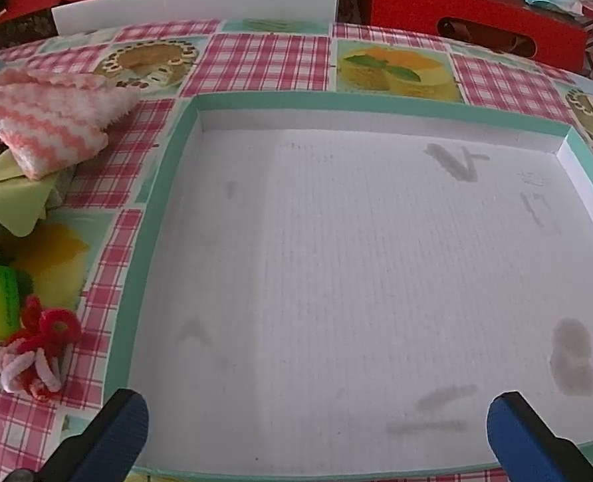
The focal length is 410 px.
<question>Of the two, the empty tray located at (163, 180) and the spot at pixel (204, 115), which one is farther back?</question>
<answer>My answer is the spot at pixel (204, 115).</answer>
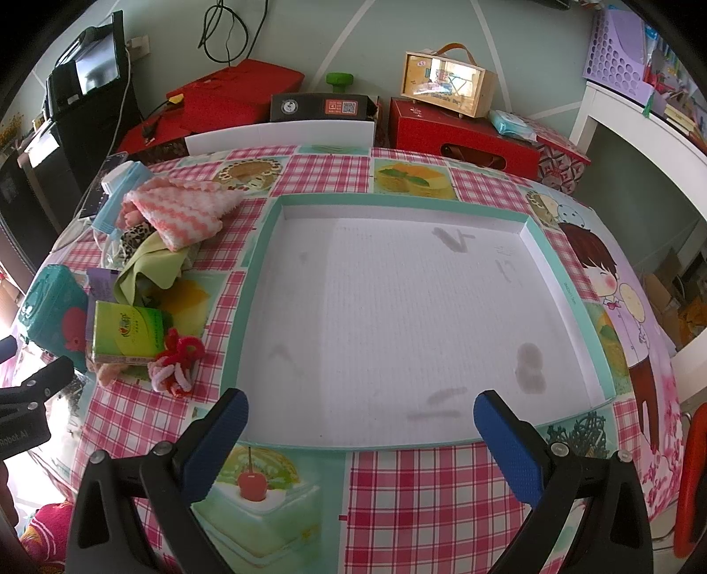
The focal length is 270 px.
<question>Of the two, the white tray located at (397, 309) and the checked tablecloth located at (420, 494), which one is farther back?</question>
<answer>My answer is the white tray.</answer>
